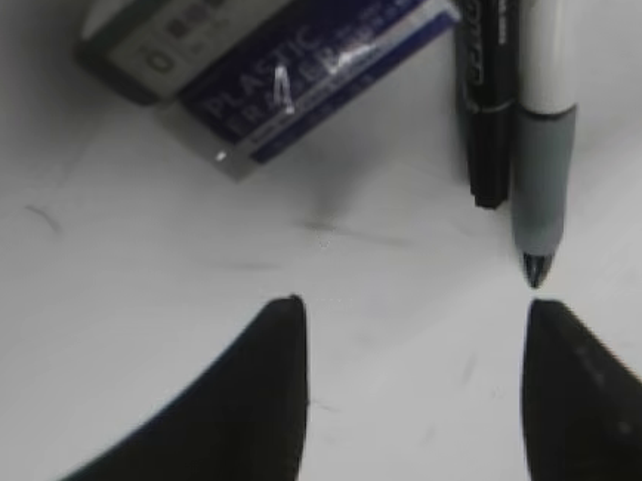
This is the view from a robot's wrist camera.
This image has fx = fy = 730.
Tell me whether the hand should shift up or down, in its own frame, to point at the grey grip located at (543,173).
up
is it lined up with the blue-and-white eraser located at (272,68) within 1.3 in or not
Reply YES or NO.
NO.
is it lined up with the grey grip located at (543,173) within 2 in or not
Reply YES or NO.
YES.
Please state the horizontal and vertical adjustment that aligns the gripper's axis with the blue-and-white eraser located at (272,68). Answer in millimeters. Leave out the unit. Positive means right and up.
[-23, 48]
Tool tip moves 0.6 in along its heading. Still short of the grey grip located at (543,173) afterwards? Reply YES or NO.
YES.
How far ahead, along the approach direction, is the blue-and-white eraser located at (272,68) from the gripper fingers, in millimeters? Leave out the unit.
14
